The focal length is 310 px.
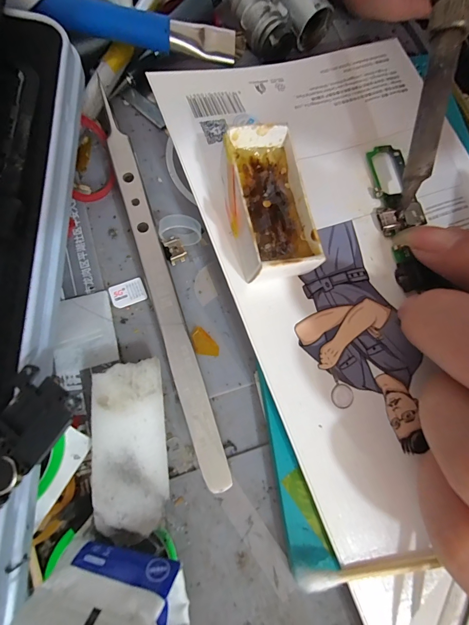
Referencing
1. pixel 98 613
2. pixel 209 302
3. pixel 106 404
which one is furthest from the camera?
pixel 209 302

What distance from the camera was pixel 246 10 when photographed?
5.45 inches

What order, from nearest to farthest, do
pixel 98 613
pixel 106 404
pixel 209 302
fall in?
pixel 98 613, pixel 106 404, pixel 209 302

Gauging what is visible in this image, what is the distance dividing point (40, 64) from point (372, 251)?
13.1 centimetres

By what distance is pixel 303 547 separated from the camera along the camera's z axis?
9.2 centimetres

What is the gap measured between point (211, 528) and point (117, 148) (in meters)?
0.135

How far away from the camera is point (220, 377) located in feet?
0.360

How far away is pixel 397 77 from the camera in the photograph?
14.0cm

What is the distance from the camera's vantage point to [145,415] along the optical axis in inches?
3.69

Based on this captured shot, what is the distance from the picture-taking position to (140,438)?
0.091 metres

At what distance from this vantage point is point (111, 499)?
8.3 cm

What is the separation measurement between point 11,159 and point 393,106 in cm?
14.9

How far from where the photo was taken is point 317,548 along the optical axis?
3.66 inches

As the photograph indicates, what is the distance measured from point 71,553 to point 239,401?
0.197 feet

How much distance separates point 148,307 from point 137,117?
87 millimetres

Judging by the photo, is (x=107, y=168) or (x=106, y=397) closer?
(x=106, y=397)

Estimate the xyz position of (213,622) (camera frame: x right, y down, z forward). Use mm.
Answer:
(-6, 91, 91)

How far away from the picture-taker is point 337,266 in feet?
0.369

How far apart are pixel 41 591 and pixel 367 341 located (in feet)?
0.361

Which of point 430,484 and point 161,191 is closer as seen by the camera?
point 430,484

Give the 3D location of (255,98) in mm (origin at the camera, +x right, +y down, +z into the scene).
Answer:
(9, -89, 129)

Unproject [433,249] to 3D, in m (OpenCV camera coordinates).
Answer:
(0.066, -0.021, 0.103)

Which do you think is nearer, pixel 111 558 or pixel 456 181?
pixel 111 558
